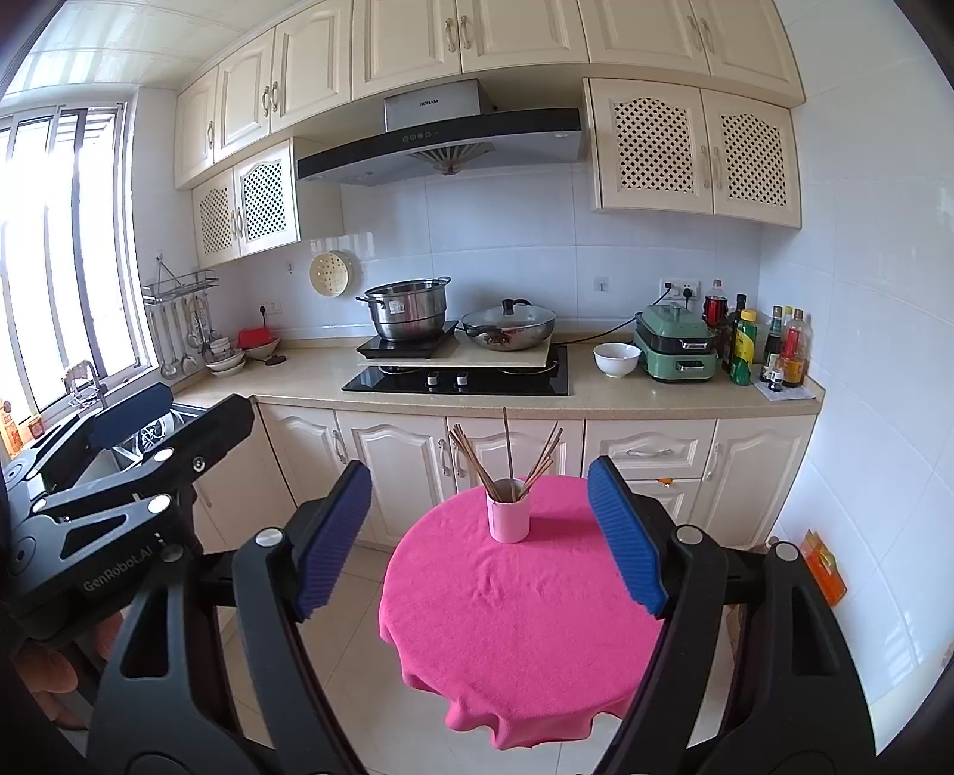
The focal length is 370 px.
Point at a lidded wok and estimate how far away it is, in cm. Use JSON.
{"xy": [510, 327], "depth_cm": 112.9}
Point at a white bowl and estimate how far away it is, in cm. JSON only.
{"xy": [616, 360], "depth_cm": 108.3}
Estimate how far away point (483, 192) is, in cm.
136.6
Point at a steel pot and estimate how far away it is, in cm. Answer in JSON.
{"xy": [408, 309], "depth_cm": 121.2}
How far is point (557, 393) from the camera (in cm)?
106.9
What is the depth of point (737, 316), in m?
1.01
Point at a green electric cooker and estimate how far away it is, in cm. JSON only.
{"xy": [677, 350], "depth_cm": 99.2}
